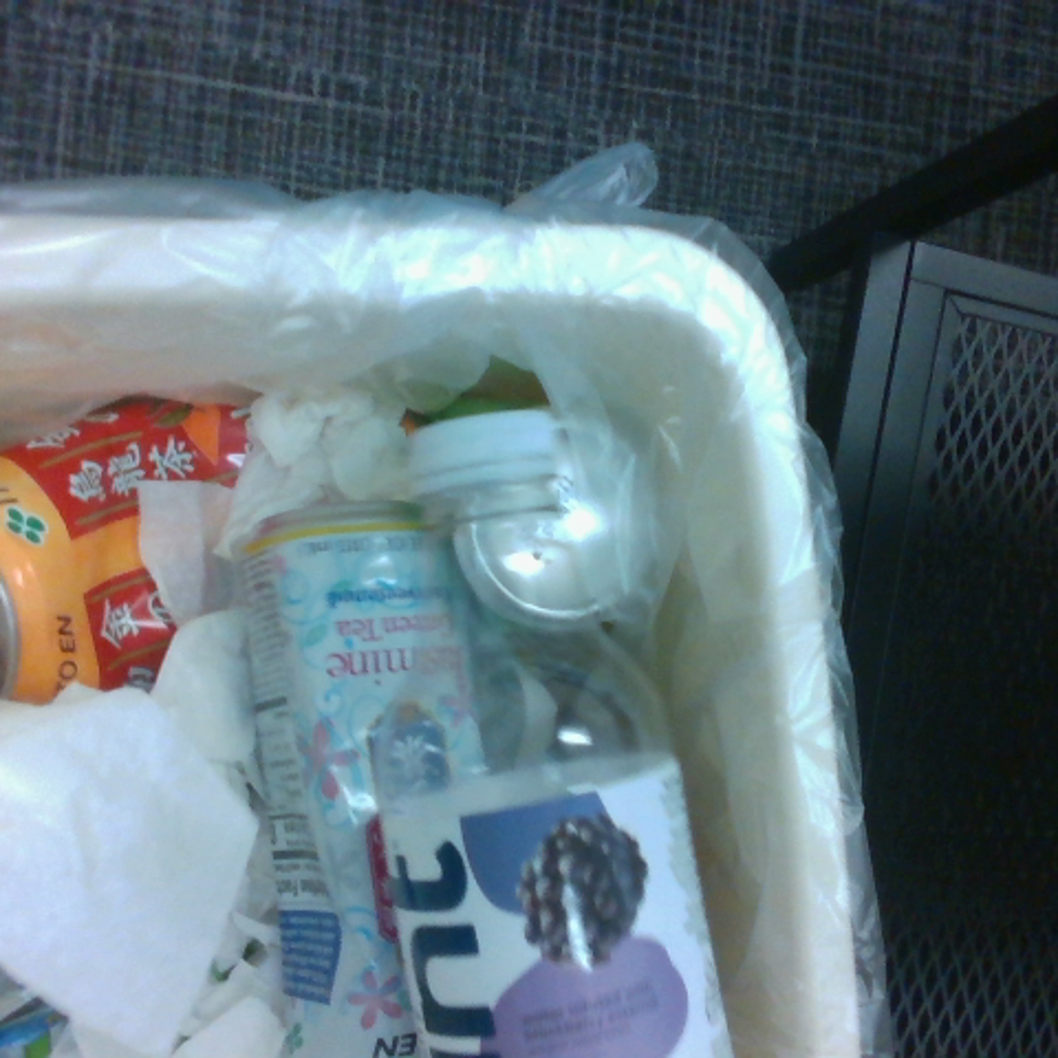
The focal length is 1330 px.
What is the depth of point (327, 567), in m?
0.312
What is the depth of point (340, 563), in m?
0.313
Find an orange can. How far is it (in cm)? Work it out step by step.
Position in the image: (34, 554)
Edge pixels: (68, 430), (156, 671)
Apparent size = sqrt((156 - 68)**2 + (671 - 430)**2) = 257 px
Physical size ~ 6.4 cm
Distance = focal length * physical size / apparent size = 1330 * 6.4 / 257 = 33.1 cm
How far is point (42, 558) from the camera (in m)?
0.323
